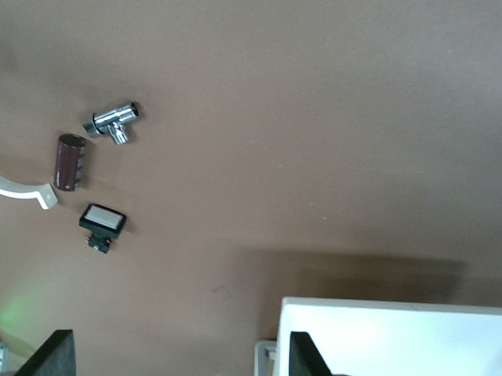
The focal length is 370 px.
Question: How much must you move, and which ways, to put your fingers on the chrome metal fitting at (114,124)? I need it in inches. It may not be in the frame, in which case answer "not visible".
Answer: left by 3.4 in / up by 5.4 in / forward by 9.1 in

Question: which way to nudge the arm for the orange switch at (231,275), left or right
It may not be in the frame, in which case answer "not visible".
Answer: not visible

Question: Give a pixel on a short brown cylinder, and its distance along the optical axis in inches. It may not be in the frame, in which case answer "not visible".
Answer: (69,161), 15.9 in

